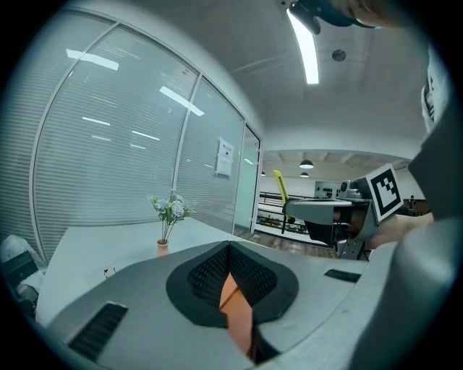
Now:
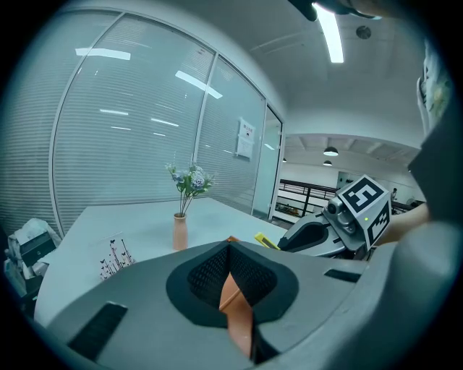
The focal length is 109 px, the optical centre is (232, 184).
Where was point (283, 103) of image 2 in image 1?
[261, 122]
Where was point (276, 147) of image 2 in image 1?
[255, 163]
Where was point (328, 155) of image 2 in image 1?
[304, 168]
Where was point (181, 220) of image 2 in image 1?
[164, 247]
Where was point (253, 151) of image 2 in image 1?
[232, 169]
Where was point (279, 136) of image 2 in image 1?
[257, 153]
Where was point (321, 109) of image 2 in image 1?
[296, 127]
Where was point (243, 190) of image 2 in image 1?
[223, 207]
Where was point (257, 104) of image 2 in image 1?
[236, 124]
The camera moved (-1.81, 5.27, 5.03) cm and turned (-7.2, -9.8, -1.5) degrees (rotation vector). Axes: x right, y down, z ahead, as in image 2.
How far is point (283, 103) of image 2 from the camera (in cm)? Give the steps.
Same point in image 1: (261, 122)
Lens distortion: too large to triangulate
Estimated depth ~ 218.8 cm
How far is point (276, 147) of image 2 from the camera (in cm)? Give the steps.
Same point in image 1: (255, 163)
Lens distortion: small
Without the rotation = (255, 163) rotated by (7.2, 9.8, 1.5) degrees = (277, 148)
Shift in x = 277 - 276 = 1 px, too small to triangulate
Estimated depth ~ 236.0 cm
